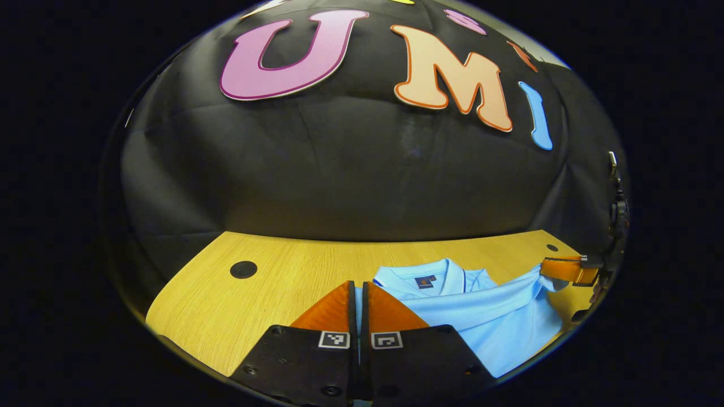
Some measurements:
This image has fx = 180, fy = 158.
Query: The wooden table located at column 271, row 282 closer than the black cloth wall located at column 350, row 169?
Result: yes
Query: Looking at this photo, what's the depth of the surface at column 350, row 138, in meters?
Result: The depth of the surface at column 350, row 138 is 0.289 m.
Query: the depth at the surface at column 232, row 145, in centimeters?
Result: The surface at column 232, row 145 is at a depth of 26.3 cm.
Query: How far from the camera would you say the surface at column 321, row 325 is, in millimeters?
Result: From the viewpoint of this photo, the surface at column 321, row 325 is 77 mm away.
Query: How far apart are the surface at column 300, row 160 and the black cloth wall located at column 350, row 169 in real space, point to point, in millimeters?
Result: The distance from the surface at column 300, row 160 to the black cloth wall located at column 350, row 169 is 93 mm.
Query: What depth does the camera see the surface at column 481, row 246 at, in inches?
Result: In camera coordinates, the surface at column 481, row 246 has a depth of 14.8 in.
